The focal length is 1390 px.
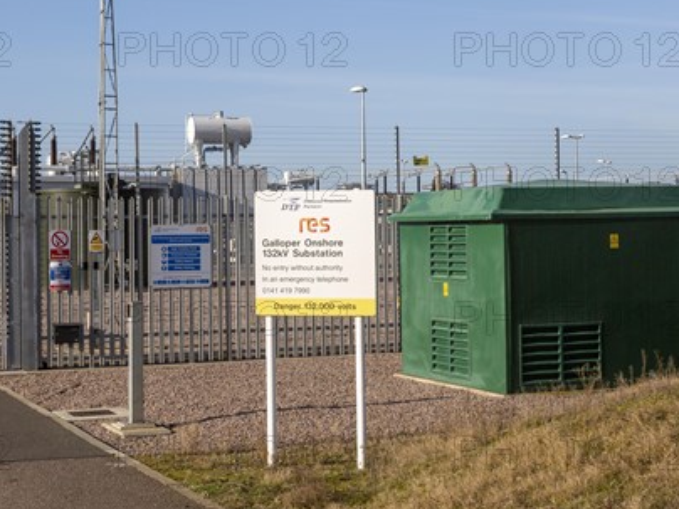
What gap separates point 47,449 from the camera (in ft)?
37.8

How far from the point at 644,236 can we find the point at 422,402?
127 inches

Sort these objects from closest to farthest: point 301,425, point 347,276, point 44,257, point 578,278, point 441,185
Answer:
point 347,276 < point 301,425 < point 578,278 < point 44,257 < point 441,185

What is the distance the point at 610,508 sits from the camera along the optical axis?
26.5ft

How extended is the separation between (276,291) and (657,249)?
631 cm

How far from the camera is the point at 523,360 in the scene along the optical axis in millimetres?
14738

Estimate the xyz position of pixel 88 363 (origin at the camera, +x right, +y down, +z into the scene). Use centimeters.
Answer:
(-329, 143, 1810)

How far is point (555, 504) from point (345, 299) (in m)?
2.84

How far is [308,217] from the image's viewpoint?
10.7 m

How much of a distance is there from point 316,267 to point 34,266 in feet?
25.2

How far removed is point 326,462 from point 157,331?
36.0ft

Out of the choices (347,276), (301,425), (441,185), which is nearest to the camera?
(347,276)

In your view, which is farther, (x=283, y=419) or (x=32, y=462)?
(x=283, y=419)

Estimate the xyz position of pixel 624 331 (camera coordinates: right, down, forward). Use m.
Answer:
(3.10, 0.84, 15.31)

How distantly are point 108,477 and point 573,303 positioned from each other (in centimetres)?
652

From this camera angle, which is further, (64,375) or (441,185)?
(441,185)

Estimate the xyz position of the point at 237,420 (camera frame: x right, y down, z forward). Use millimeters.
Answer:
(-966, 1581, 13193)

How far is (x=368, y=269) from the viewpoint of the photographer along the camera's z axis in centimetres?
1061

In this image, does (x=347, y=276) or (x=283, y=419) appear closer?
(x=347, y=276)

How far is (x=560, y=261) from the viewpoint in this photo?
588 inches

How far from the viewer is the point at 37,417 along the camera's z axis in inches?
533

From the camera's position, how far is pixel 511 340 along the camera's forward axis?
579 inches

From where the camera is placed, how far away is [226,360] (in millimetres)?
19032
